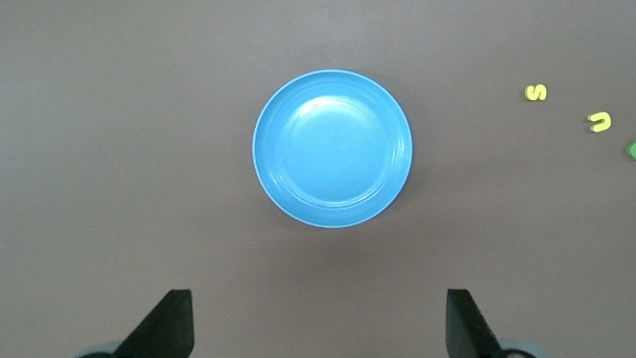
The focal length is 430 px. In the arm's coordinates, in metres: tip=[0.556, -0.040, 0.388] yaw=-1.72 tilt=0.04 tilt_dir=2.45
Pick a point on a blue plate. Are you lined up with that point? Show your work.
Blue plate: at (334, 148)
Going straight down, the gripper lands at: (346, 148)
Error right in the picture ≈ -0.015 m
Error up in the picture ≈ 0.000 m
Picture right, in the arm's axes = (cos(yaw), sin(yaw)) = (cos(-1.72), sin(-1.72)) = (-0.149, -0.989)
Picture up, in the arm's axes = (-sin(yaw), cos(yaw)) = (0.989, -0.149)
Move = error right * picture right + error up * picture up = -0.015 * (-0.149, -0.989) + 0.000 * (0.989, -0.149) = (0.002, 0.015) m
Goal = tip + move = (0.556, -0.040) + (0.002, 0.015) = (0.558, -0.025) m
Distance to move = sqrt(0.002^2 + 0.015^2) = 0.015 m
Lined up (within 0.02 m)? 0.015 < 0.02, so yes
